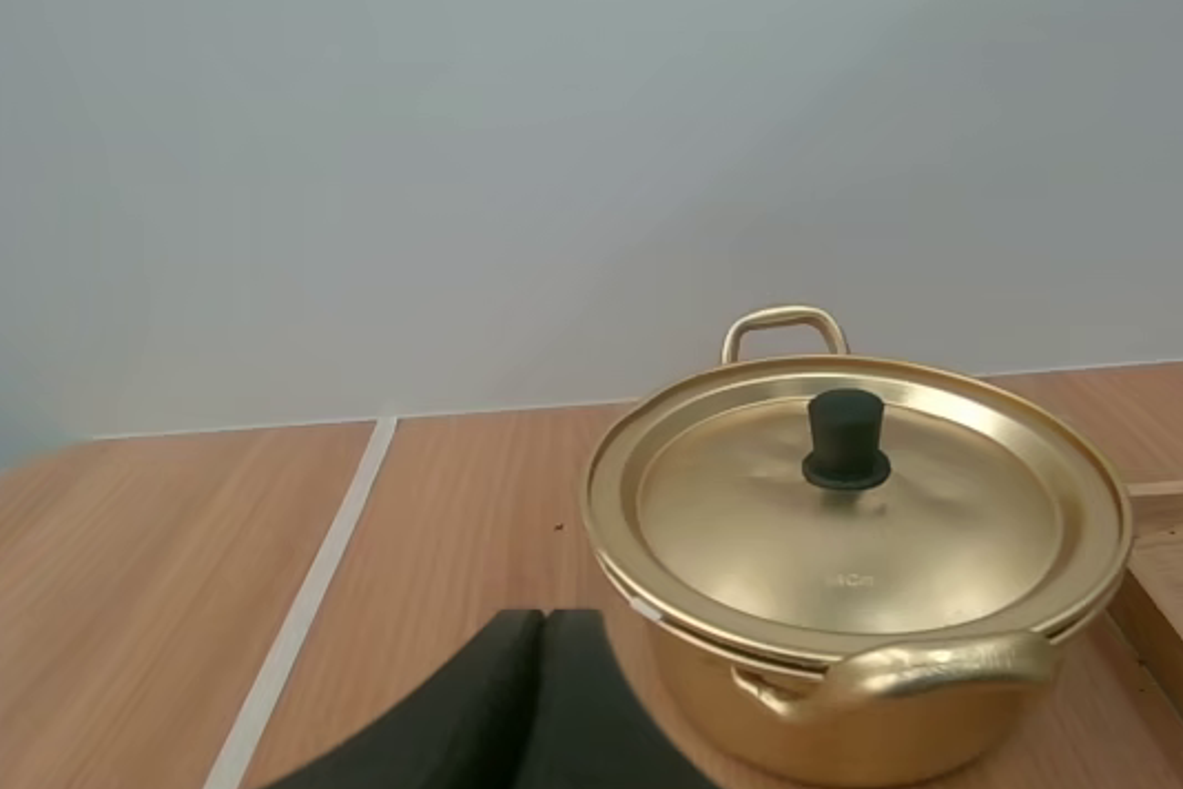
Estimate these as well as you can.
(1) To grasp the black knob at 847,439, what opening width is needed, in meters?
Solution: 0.021
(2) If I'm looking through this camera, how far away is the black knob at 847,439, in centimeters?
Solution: 26.4
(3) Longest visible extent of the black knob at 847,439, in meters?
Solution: 0.032
